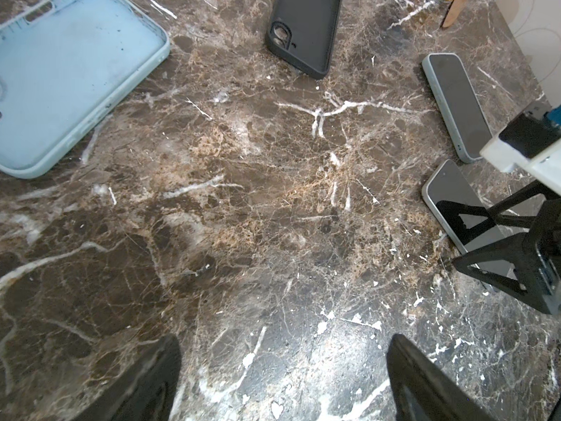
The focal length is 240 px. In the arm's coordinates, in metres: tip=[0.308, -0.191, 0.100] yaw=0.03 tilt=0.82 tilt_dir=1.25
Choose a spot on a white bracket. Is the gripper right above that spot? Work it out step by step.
White bracket: pixel (553, 158)
Where the gripper would land: (238, 322)
Offset right in the image ≈ 0.217 m
Offset up in the image ≈ 0.110 m
Image right, in the arm's axes = (cos(yaw), sin(yaw)) = (cos(0.03), sin(0.03)) = (1.000, 0.030)
Image up, in the arm's axes = (-sin(yaw), cos(yaw)) = (-0.030, 1.000)
Move = offset right × image right + offset up × image up = 0.217 × (1.000, 0.030) + 0.110 × (-0.030, 1.000) = (0.214, 0.117) m
Goal = tip + move = (0.308, -0.191) + (0.214, 0.117) = (0.522, -0.074) m
Length of the move = √(0.214² + 0.117²) = 0.244 m
Lined up (within 0.02 m)? 0.244 ≥ 0.02, so no
